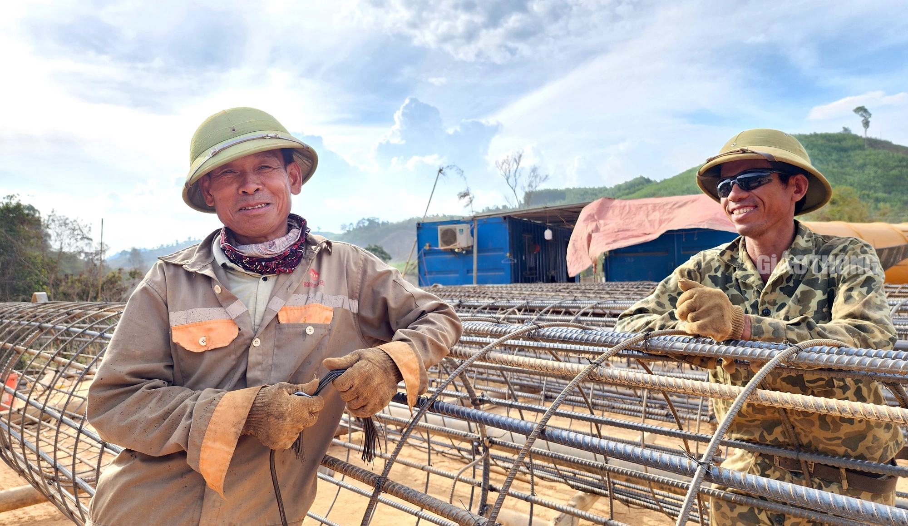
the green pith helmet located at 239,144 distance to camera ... 1.37 m
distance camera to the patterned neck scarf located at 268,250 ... 1.39 m
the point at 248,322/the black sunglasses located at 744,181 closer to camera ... The point at 248,322
